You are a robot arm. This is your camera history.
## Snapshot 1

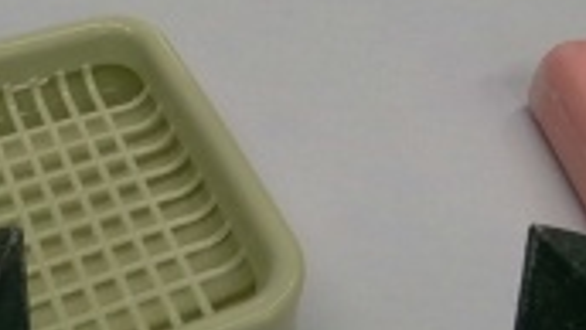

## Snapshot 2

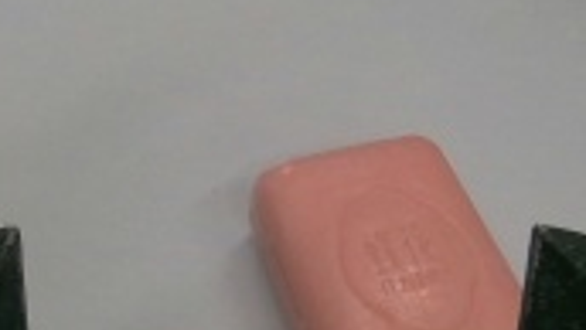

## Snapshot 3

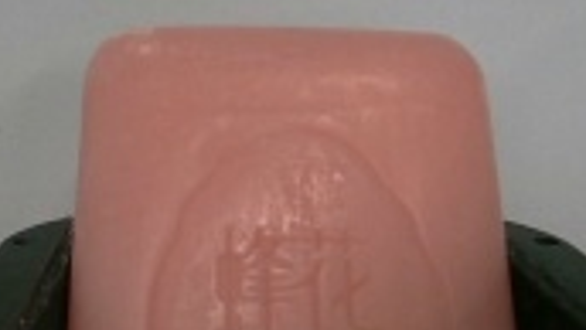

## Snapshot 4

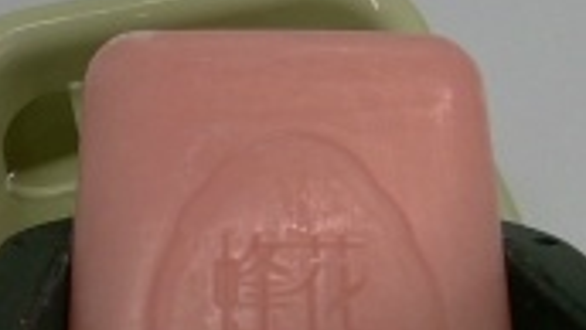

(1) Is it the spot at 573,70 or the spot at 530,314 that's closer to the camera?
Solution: spot at 530,314
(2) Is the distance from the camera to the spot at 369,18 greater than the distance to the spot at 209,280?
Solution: Yep.
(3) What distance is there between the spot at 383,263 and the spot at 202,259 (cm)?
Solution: 1.8
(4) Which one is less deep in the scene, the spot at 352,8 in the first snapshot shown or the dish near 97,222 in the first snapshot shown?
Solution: dish near 97,222 in the first snapshot shown
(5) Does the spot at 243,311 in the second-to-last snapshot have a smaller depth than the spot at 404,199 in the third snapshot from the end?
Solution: Yep.
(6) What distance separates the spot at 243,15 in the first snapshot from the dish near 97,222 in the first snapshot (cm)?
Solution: 12.8
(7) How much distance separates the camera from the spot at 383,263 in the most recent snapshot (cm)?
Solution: 7.7
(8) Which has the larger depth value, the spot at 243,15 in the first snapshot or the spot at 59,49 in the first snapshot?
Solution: spot at 243,15 in the first snapshot
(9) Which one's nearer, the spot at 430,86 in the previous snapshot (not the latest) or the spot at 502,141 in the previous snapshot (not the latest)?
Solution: spot at 430,86 in the previous snapshot (not the latest)
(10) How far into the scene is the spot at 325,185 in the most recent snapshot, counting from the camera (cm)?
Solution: 7.9
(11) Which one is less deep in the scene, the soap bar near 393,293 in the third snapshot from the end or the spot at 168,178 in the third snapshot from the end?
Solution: soap bar near 393,293 in the third snapshot from the end
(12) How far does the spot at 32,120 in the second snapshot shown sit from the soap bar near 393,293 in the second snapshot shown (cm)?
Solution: 12.6
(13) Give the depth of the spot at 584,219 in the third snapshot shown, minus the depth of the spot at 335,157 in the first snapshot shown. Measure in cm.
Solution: -13.2
